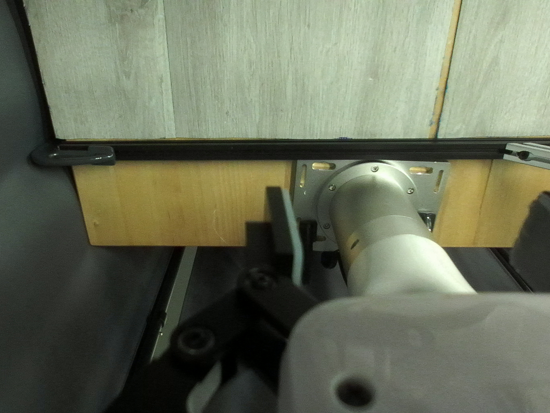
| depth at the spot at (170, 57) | 18 inches |
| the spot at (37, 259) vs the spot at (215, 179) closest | the spot at (37, 259) |
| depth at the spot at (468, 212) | 22 inches |
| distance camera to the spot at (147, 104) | 19 inches |
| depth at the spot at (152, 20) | 17 inches |
